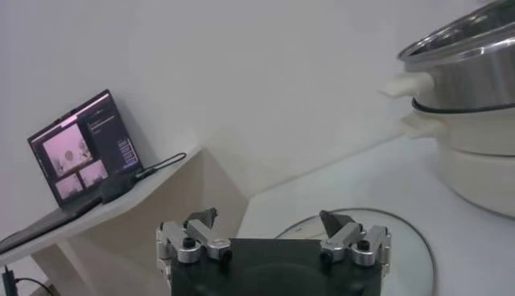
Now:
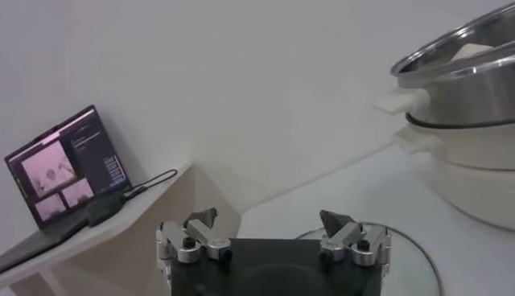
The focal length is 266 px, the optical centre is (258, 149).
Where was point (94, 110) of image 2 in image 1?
[109, 94]
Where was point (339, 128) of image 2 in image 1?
[348, 115]
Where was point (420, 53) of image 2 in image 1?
[430, 39]
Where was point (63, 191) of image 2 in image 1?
[81, 171]
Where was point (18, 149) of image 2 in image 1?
[39, 130]
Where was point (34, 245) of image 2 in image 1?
[53, 220]
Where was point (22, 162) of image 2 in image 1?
[44, 143]
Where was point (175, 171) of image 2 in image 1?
[184, 155]
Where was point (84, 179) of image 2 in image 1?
[100, 161]
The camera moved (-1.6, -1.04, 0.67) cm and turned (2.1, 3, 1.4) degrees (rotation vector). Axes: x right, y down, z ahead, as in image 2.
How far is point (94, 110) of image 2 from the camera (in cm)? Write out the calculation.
Same point in image 1: (109, 94)
Lens distortion: small
With the camera's turn undone = (109, 94) rotated by (-2.1, -3, -1.4) degrees = (90, 106)
Disparity in x = 90 − 94 = -4 px, too small to triangulate
Depth by eye ≈ 70.8 cm
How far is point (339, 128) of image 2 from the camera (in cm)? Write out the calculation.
Same point in image 1: (348, 115)
Lens distortion: small
With the camera's turn undone = (348, 115) rotated by (-2.1, -3, -1.4) degrees = (332, 123)
Disparity in x = 332 − 339 = -7 px, too small to triangulate
Depth by eye ≈ 67.2 cm
